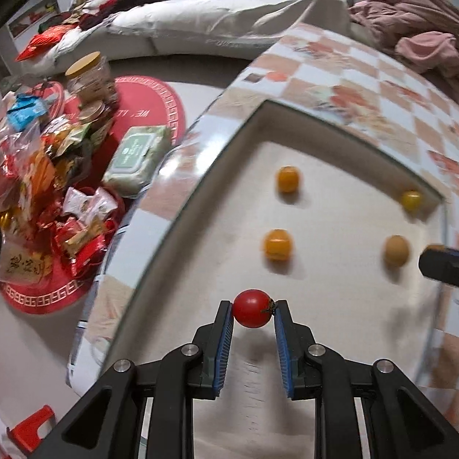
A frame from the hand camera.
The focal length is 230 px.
Query: The red cherry tomato seen at (252, 308) is where the white tray seen at (343, 292) has to end up. Which way does it move, left or right?
Result: left
Query: Hey, can you tell me if the red cherry tomato seen at (252, 308) is narrower than 5 cm? Return a boolean.
Result: true
